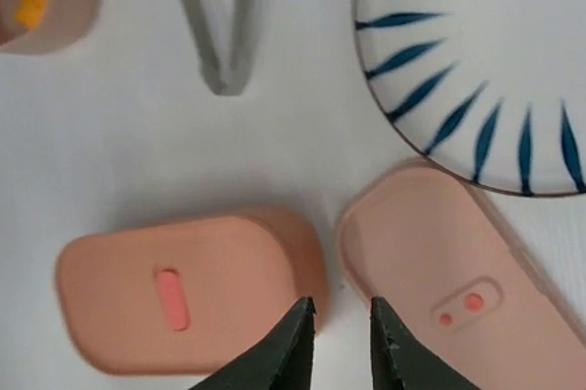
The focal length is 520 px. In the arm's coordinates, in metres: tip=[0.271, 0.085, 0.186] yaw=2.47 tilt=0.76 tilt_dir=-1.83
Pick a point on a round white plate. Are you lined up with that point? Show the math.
Round white plate: at (548, 51)
Where the gripper would land, going straight down: (447, 215)
Gap right in the picture ≈ 0.050 m
Gap up in the picture ≈ 0.092 m
Picture right, in the arm's axes = (cos(yaw), sin(yaw)) = (cos(2.47), sin(2.47)) = (-0.783, 0.622)
Picture up, in the arm's axes = (-sin(yaw), cos(yaw)) = (-0.622, -0.783)
Move = gap right × picture right + gap up × picture up = 0.050 × (-0.783, 0.622) + 0.092 × (-0.622, -0.783) = (-0.096, -0.041) m
New position = tip + move = (0.271, 0.085) + (-0.096, -0.041) = (0.175, 0.044) m
Distance to move = √((-0.096)² + (-0.041)²) = 0.104 m
Lined up (within 0.02 m)? 0.104 ≥ 0.02, so no
